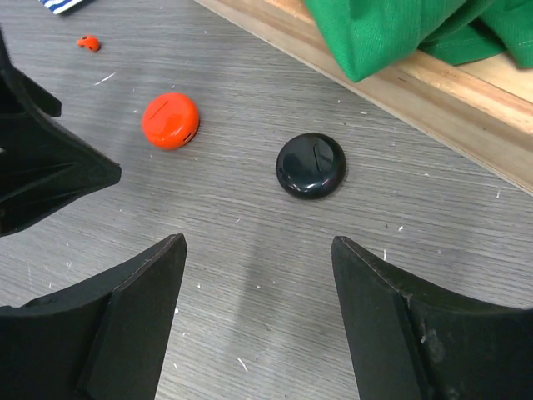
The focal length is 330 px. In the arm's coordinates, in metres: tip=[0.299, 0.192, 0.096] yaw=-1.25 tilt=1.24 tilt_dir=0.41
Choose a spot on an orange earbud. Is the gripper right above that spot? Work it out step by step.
Orange earbud: pixel (89, 42)
Going straight down, the gripper lands at: (289, 270)
Offset right in the picture ~ -0.198 m
Offset up in the picture ~ 0.236 m
Picture right, in the arm's axes = (cos(yaw), sin(yaw)) = (cos(-1.25), sin(-1.25)) = (0.315, -0.949)
Picture up, in the arm's axes = (-sin(yaw), cos(yaw)) = (0.949, 0.315)
Move = offset right * picture right + offset up * picture up = -0.198 * (0.315, -0.949) + 0.236 * (0.949, 0.315) = (0.162, 0.262) m
Target = tip + move = (0.299, 0.192) + (0.162, 0.262) = (0.461, 0.454) m
Distance to move = sqrt(0.162**2 + 0.262**2) = 0.308 m
Lined up (within 0.02 m)? 0.308 >= 0.02, so no
